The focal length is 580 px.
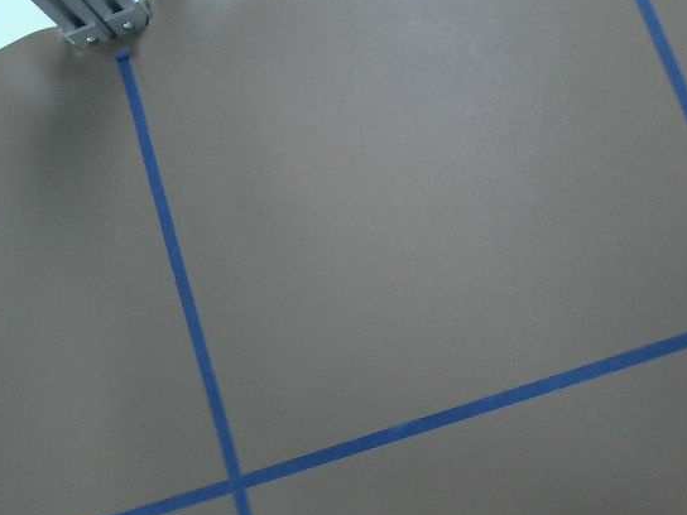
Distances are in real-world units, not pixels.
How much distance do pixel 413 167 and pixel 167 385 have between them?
0.248 m

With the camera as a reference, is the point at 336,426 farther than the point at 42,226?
No

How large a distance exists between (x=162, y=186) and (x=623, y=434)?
38.5cm

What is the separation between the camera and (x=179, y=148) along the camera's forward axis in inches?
18.34

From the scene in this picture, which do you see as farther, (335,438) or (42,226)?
(42,226)

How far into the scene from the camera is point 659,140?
1.378 feet

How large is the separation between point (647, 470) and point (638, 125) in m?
0.242

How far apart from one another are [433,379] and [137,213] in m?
0.263

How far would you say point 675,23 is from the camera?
431mm

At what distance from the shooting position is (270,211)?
44.9cm

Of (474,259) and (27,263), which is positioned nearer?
(474,259)

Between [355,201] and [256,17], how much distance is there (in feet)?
0.574

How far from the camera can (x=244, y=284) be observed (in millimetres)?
443

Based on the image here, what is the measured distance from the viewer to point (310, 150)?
452mm

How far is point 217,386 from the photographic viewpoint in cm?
43.3

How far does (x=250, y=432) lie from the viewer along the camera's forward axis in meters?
0.425

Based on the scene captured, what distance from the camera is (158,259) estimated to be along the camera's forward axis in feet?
1.491

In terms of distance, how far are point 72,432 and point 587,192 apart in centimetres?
42.3

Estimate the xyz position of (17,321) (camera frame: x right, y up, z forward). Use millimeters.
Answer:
(-258, -50, 461)

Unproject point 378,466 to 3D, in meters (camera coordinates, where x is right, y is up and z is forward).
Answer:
(0.025, -0.148, 0.411)

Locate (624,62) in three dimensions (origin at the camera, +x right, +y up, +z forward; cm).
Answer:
(20.9, 14.5, 43.2)
